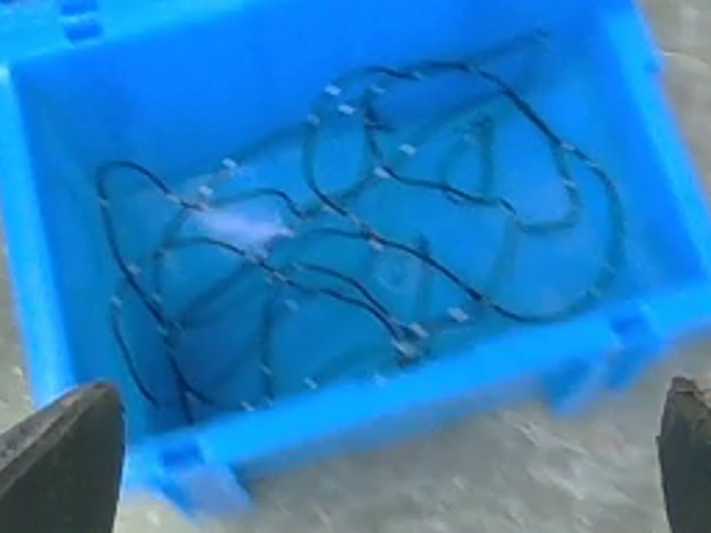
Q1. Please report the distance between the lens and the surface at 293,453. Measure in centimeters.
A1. 38.8 centimeters

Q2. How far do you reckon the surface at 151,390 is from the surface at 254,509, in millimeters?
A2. 59 millimeters

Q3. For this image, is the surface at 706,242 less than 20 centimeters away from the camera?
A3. no

